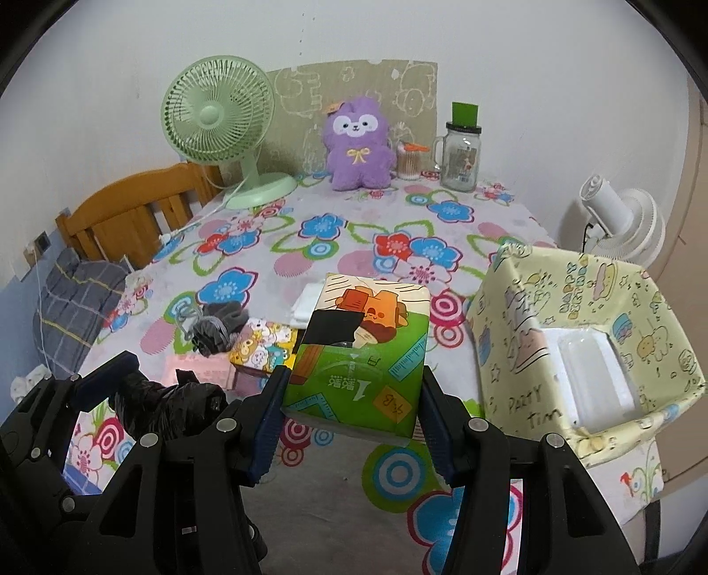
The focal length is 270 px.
Q1. Guess how far point column 201, row 342 is from the lens. Report lengths in cm.
A1. 22.3 cm

Q2. What's the z-distance of point column 535, row 295 from the camera, in cm?
A2. 19.6 cm

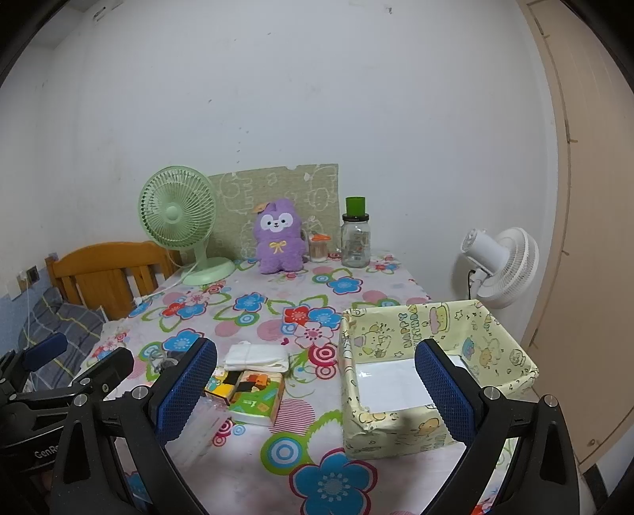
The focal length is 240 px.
Q3. Guess how far point column 338, row 381 is from the lens. Report lengths in cm.
A3. 30.7 cm

Q4. What's the z-distance of point column 312, row 170 from the camera, in cm?
A4. 69.2 cm

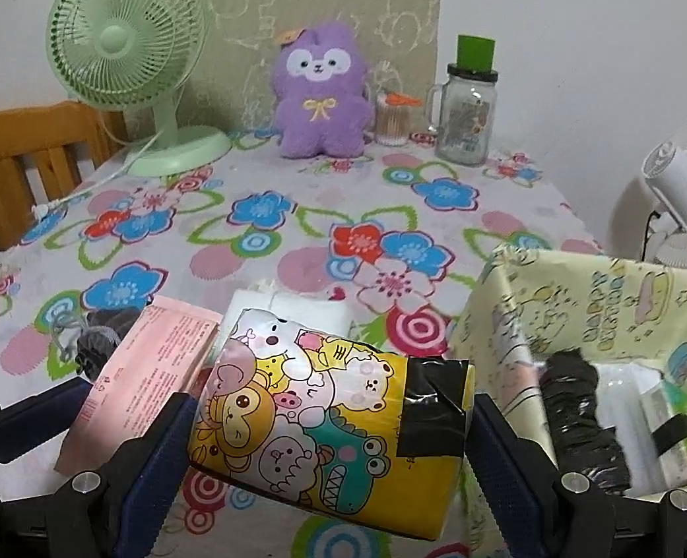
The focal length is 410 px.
Q5. Guess how far point column 398, row 481 is from the lens. Report lengths in cm.
A5. 9.1 cm

Q6. What's the z-distance of point column 398, row 329 from the camera, in cm?
A6. 30.2 cm

